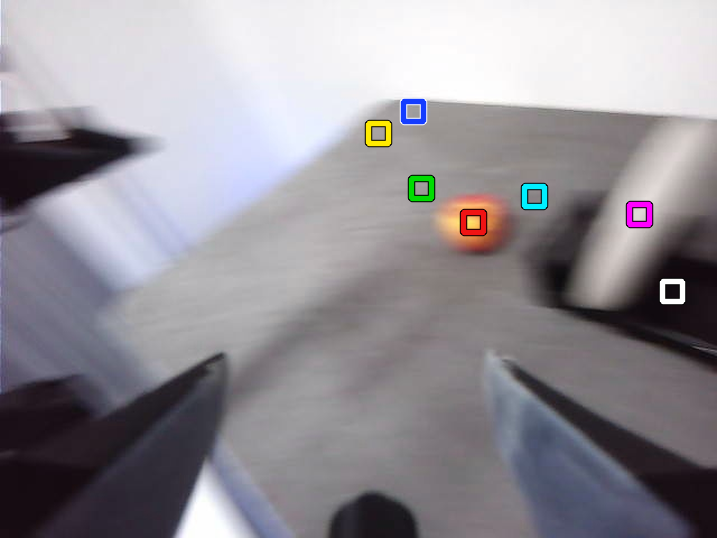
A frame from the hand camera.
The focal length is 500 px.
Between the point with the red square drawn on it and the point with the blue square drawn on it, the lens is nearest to the point with the red square drawn on it.
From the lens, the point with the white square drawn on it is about 505 millimeters away.
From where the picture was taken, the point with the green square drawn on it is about 817 millimeters away.
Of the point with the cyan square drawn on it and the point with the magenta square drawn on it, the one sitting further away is the point with the cyan square drawn on it.
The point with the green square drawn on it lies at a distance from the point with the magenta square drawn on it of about 462 millimeters.
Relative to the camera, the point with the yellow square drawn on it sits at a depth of 1031 millimeters.
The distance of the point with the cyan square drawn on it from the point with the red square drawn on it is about 138 millimeters.
